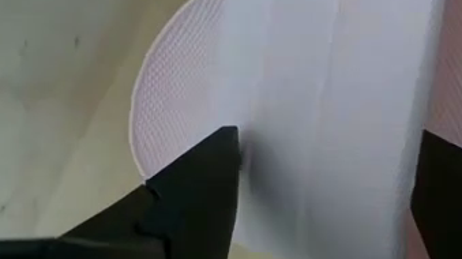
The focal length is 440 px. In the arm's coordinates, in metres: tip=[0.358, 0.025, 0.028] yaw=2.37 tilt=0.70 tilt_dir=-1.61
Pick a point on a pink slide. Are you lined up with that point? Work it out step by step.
Pink slide: pixel (383, 89)
Spot straight below the gripper: (316, 142)
Error right in the image ≈ 0.021 m
Error up in the image ≈ 0.011 m
Image right, in the arm's axes = (cos(yaw), sin(yaw)) = (cos(2.37), sin(2.37)) = (-0.717, 0.697)
Image up, in the arm's axes = (-sin(yaw), cos(yaw)) = (-0.697, -0.717)
Move = error right × image right + error up × image up = 0.021 × (-0.717, 0.697) + 0.011 × (-0.697, -0.717) = (-0.023, 0.007) m
New position = tip + move = (0.358, 0.025) + (-0.023, 0.007) = (0.335, 0.032) m
Length of the move = √((-0.023)² + 0.007²) = 0.024 m
Lined up (within 0.02 m)? 0.024 ≥ 0.02, so no
